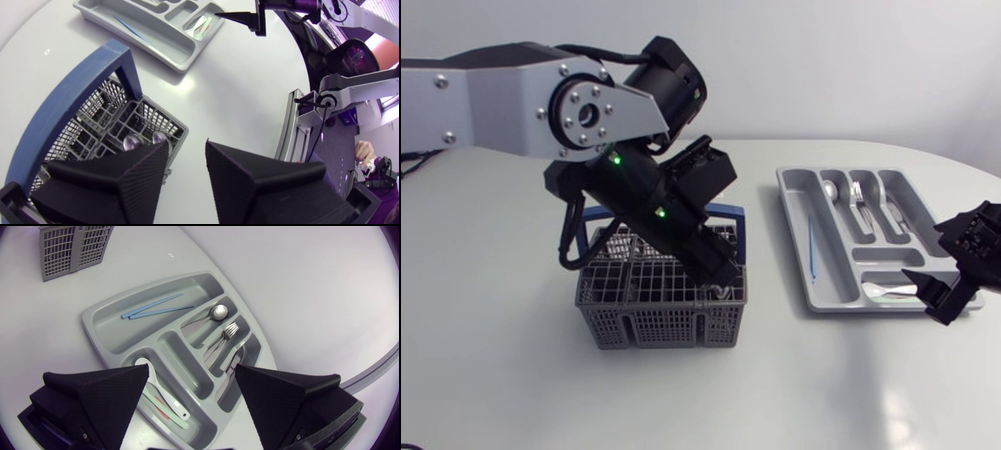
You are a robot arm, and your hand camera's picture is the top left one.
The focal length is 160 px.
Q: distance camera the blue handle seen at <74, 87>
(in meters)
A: About 0.061 meters
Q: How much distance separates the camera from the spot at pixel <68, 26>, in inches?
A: About 10.6 inches
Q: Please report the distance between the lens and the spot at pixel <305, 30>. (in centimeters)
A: About 75.5 centimeters
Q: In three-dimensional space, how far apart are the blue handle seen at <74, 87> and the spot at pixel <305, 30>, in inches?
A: About 45.0 inches
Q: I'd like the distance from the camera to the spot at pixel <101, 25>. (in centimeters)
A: About 28.5 centimeters
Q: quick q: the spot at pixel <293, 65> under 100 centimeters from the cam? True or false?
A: True
